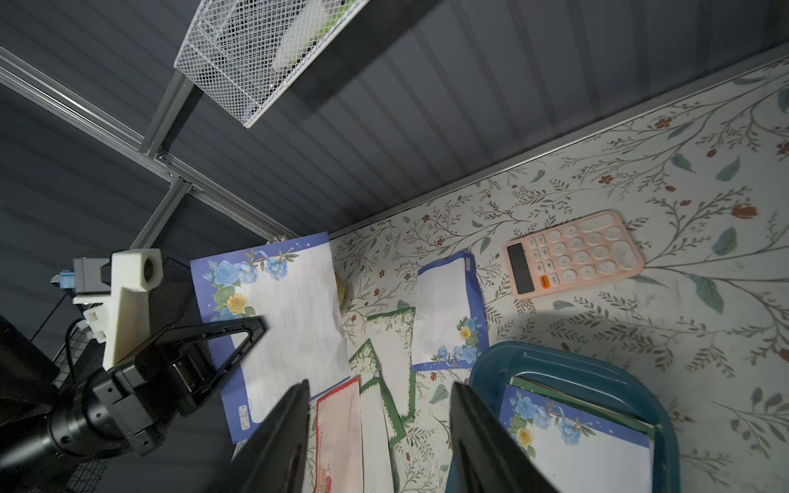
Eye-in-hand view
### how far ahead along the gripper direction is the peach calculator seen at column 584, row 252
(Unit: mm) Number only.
244

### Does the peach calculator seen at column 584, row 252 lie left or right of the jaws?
right

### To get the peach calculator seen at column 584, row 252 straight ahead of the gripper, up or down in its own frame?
down

